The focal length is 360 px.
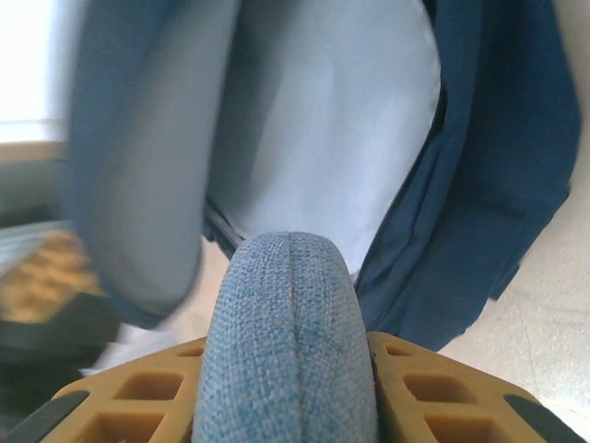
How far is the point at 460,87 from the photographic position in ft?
0.569

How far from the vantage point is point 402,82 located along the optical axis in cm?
19.2

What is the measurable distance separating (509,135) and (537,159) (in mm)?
18

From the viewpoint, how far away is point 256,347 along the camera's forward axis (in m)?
0.061

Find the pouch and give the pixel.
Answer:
(336, 129)

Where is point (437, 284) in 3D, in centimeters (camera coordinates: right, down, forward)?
(8.4, 3.8, 21.1)

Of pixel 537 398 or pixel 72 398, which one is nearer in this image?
pixel 72 398

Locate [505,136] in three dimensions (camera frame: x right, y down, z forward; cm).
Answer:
(10.7, -4.2, 18.1)

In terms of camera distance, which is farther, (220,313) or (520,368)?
(520,368)

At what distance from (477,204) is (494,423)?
0.159 metres

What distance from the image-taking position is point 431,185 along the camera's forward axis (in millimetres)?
190

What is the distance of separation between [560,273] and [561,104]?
0.273ft

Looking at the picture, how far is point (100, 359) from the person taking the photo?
21.6 centimetres

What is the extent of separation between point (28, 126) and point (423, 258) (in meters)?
0.769

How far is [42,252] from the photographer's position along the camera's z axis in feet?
0.645

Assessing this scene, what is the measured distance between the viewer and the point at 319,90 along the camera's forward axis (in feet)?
0.763

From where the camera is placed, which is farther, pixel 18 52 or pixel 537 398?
pixel 18 52

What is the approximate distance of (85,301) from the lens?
191mm
